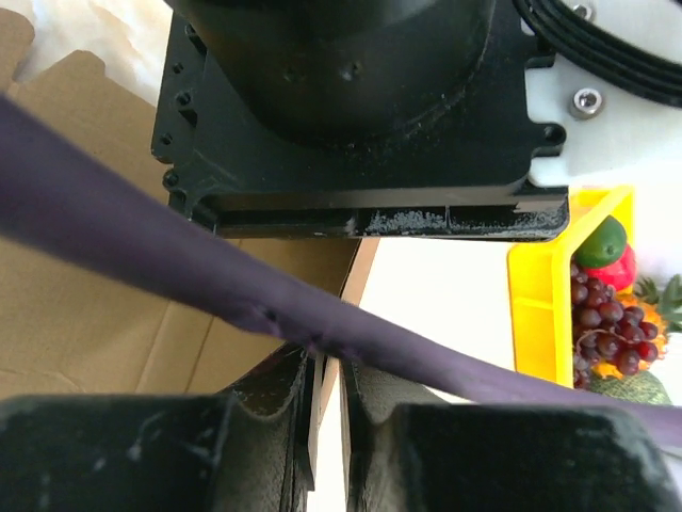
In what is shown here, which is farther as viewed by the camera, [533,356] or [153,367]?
[533,356]

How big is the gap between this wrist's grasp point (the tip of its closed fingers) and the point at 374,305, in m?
0.147

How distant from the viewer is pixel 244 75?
64mm

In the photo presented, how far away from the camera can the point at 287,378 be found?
0.278ft

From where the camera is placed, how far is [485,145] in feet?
0.252

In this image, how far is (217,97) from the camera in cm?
9.2

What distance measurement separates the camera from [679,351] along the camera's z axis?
1.980 feet

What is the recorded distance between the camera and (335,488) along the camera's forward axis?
0.944 feet

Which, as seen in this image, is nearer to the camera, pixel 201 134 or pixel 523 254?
pixel 201 134

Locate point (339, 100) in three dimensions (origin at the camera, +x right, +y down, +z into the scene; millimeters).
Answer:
(0, -25, 65)

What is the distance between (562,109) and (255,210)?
69 millimetres

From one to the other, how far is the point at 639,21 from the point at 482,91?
1.13 inches

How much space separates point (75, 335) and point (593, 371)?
59.0 cm

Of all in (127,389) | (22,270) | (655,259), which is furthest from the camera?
(655,259)

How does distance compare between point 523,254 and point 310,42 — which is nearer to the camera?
point 310,42

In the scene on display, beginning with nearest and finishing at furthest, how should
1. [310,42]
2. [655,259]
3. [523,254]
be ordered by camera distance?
[310,42]
[523,254]
[655,259]

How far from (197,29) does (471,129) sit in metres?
0.050

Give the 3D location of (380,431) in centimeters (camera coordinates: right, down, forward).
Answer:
(0.4, 1.7, 4.2)

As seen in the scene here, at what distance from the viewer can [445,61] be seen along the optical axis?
0.065m

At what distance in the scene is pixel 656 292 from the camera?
56.4 centimetres

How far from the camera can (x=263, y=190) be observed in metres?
0.085

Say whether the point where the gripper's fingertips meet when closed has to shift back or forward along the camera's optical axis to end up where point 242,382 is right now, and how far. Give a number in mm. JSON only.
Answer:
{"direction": "back", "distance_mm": 66}

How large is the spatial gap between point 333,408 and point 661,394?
0.492 m

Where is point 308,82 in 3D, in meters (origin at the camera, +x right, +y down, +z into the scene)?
(-0.005, -0.026, 0.062)

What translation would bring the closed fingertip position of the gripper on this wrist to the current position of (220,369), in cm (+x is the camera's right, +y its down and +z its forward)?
(-5.7, 3.5, 6.1)

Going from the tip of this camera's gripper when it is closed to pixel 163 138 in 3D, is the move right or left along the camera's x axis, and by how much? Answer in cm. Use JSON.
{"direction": "left", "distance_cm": 3.9}

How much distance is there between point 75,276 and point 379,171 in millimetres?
135
